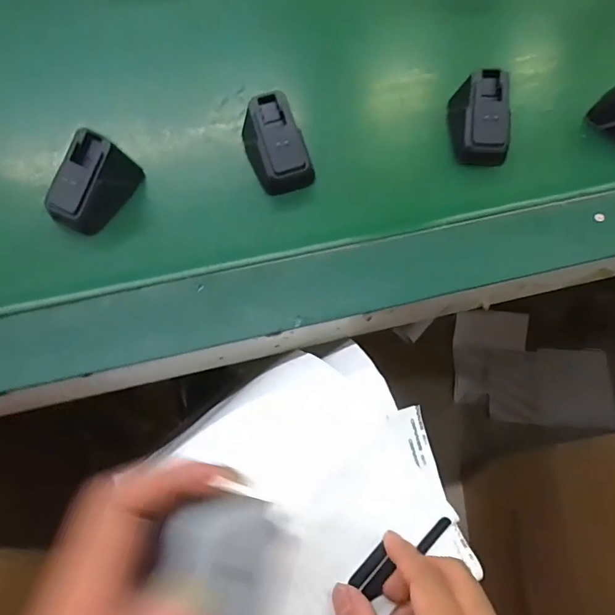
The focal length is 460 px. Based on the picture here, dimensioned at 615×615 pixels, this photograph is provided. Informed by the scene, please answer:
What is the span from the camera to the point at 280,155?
34.2cm

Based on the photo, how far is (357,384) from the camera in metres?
0.318

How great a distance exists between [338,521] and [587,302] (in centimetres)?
92.4

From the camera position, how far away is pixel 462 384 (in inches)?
40.48

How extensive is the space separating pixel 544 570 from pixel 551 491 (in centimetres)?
10.8

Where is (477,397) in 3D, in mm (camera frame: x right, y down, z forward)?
(375, 199, 1016)

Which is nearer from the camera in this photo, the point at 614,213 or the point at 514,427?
the point at 614,213

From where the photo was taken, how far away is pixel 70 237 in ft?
1.091

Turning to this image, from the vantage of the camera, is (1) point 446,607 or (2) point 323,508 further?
(2) point 323,508

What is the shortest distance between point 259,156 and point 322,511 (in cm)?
24.9

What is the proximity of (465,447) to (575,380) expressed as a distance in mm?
287

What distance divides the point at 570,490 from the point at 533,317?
0.526 meters

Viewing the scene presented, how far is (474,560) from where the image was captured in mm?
298

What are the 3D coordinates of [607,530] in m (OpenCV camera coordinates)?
(0.338, 0.252, 0.520)

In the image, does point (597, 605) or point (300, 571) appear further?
point (597, 605)

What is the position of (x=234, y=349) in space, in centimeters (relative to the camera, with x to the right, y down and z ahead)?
(-5.2, 3.0, 32.7)

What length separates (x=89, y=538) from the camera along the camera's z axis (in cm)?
16.4

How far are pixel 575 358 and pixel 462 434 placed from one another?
0.301 meters

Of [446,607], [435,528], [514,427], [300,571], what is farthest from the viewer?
[514,427]

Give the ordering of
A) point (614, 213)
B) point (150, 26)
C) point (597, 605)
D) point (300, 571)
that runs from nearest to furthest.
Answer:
point (300, 571)
point (614, 213)
point (597, 605)
point (150, 26)

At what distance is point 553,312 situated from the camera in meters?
1.015

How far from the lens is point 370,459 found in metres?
0.303

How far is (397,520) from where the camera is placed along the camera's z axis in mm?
293
